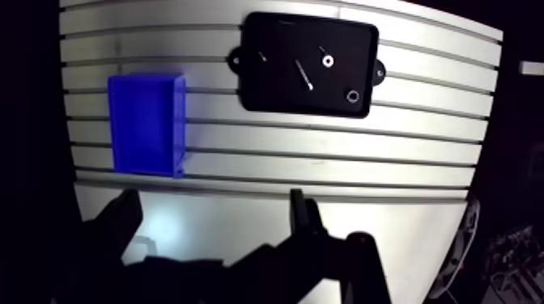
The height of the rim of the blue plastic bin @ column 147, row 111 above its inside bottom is 70 millimetres.
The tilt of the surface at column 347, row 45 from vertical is 89°.
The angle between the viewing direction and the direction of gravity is 20°.
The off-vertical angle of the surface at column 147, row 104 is 88°.
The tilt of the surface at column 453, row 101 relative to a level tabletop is 0°.
